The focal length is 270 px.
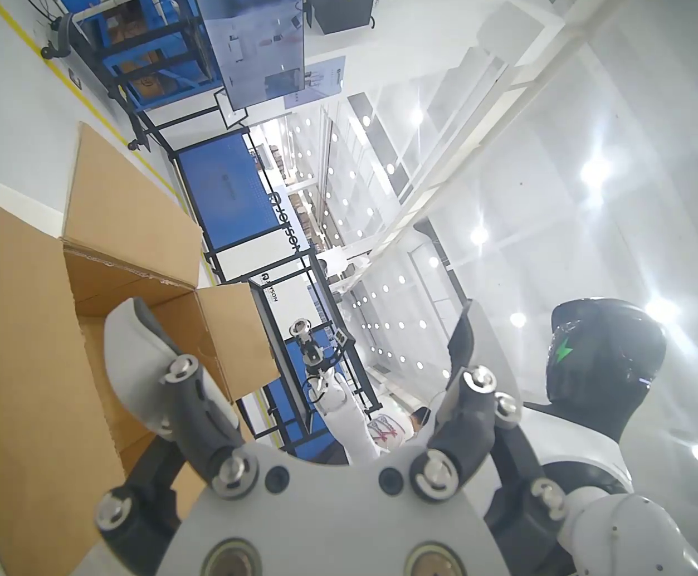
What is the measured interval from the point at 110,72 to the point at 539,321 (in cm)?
624.8

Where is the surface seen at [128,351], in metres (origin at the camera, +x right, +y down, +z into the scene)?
(-0.065, 0.019, 0.072)

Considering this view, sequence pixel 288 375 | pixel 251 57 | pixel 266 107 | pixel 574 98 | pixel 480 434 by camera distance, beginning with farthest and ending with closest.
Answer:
pixel 574 98, pixel 266 107, pixel 251 57, pixel 288 375, pixel 480 434

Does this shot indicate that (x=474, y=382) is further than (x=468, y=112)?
No

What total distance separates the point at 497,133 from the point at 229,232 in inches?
183.87

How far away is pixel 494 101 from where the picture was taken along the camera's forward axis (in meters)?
4.107

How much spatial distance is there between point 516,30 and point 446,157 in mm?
1854

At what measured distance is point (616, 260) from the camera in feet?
12.785

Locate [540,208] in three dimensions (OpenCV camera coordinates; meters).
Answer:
(3.000, -1.254, 4.216)

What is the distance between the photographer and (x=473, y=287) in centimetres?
548.2

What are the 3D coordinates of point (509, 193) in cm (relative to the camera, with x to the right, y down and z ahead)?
(268.9, -159.1, 451.7)

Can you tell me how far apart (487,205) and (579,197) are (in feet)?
4.308

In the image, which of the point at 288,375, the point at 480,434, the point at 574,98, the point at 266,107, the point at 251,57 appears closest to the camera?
the point at 480,434

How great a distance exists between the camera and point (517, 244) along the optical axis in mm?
4561

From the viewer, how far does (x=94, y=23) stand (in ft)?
5.896

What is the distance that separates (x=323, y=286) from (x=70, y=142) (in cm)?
181.1

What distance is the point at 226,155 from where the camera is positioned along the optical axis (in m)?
3.381

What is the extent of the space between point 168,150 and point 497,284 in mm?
5615

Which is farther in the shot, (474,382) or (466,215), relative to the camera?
(466,215)

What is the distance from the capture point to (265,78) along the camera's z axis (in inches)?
96.11

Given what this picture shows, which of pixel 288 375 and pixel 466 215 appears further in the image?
pixel 466 215

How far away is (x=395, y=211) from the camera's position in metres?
5.885

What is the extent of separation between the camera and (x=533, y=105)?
421.4cm
